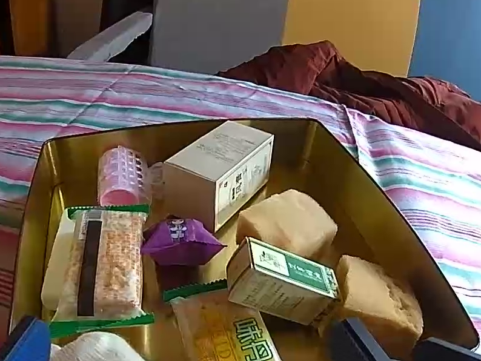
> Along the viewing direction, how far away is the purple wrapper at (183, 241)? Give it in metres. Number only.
0.250
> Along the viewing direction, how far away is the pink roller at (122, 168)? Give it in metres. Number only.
0.320
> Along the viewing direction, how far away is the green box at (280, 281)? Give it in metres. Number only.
0.211
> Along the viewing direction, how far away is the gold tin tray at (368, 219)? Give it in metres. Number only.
0.300
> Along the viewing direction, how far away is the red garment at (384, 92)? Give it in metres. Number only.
0.599
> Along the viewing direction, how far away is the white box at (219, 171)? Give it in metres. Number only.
0.285
